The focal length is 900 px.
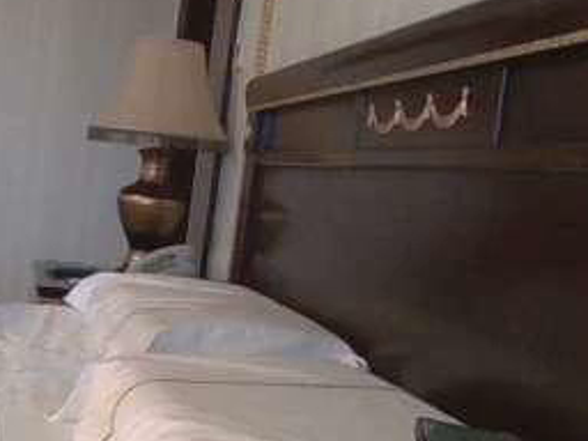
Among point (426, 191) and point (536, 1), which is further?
point (426, 191)

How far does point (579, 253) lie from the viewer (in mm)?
1005

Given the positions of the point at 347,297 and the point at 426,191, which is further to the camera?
the point at 347,297

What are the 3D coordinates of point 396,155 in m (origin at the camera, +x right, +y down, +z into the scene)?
(0.158, -0.105, 1.474)

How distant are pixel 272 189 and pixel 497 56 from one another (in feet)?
3.363

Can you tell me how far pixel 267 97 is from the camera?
2.139 m

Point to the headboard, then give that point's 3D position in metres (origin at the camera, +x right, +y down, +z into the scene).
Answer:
[494,281], at (0.244, 0.075, 1.160)

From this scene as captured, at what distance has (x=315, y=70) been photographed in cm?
184.7

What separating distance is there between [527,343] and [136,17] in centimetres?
316.9

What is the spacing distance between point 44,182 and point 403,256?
2.735 m

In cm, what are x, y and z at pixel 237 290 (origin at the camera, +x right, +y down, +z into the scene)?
(-12.6, 15.2, 196.7)

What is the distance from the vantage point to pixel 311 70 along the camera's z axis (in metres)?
1.881

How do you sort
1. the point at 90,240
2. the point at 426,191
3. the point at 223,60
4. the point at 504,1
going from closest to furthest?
1. the point at 504,1
2. the point at 426,191
3. the point at 223,60
4. the point at 90,240

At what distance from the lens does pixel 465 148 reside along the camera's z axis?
1.265 metres

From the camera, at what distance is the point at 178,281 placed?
77.33 inches

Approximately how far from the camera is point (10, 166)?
379.2 centimetres

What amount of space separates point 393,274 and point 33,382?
0.583m

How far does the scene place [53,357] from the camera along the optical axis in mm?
1524
